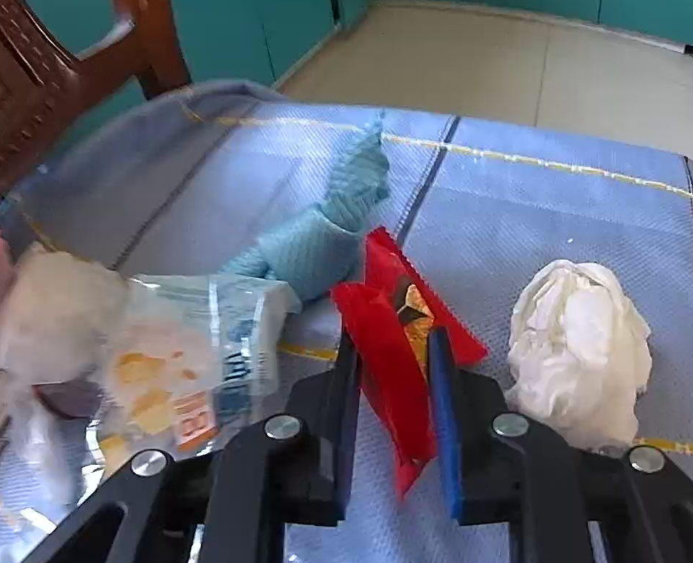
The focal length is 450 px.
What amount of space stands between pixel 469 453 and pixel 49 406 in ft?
0.619

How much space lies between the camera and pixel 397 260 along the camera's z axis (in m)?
0.156

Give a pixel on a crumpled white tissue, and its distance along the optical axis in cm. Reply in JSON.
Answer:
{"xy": [579, 346], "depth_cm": 13.0}

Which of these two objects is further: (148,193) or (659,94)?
(659,94)

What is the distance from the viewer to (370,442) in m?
0.164

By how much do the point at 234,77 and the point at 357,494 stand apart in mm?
1022

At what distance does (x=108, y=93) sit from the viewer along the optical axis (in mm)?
273

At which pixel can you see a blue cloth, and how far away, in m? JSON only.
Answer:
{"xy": [550, 208], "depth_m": 0.220}

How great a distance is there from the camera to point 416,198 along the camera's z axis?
24.3cm

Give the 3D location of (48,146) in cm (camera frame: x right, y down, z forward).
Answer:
(-20.2, -8.1, 24.1)

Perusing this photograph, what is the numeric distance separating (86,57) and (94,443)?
0.252 m

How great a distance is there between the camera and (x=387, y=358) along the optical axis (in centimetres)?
11.6

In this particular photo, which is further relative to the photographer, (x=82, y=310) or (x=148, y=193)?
(x=148, y=193)

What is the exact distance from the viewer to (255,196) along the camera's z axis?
0.879ft

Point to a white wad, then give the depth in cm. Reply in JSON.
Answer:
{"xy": [55, 317], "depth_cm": 16.2}

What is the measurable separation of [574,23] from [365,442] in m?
1.648

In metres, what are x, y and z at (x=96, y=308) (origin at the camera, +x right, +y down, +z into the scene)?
(-0.109, 0.015, 0.173)

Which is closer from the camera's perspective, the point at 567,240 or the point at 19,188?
the point at 567,240

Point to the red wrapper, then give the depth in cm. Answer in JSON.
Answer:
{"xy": [397, 339], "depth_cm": 11.7}

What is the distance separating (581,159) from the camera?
9.37 inches

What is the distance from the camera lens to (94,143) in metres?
0.274

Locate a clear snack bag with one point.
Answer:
[186, 368]
